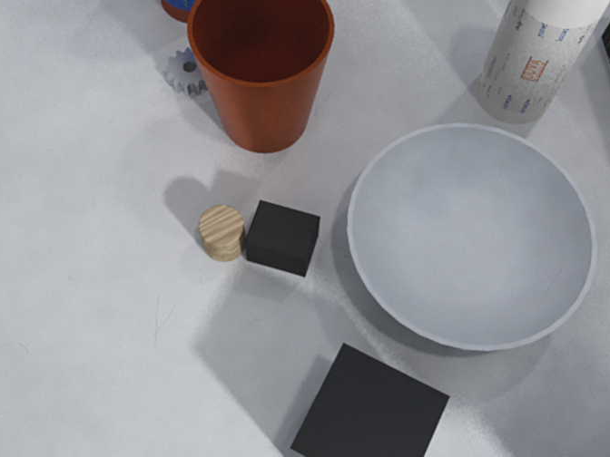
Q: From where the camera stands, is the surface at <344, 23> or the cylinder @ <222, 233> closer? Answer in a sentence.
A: The cylinder @ <222, 233> is nearer the lens.
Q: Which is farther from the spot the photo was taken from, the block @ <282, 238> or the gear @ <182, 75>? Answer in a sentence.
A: The gear is farther.
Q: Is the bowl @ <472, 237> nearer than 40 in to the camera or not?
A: yes
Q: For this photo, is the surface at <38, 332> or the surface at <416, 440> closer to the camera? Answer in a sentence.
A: The surface at <416, 440> is closer.
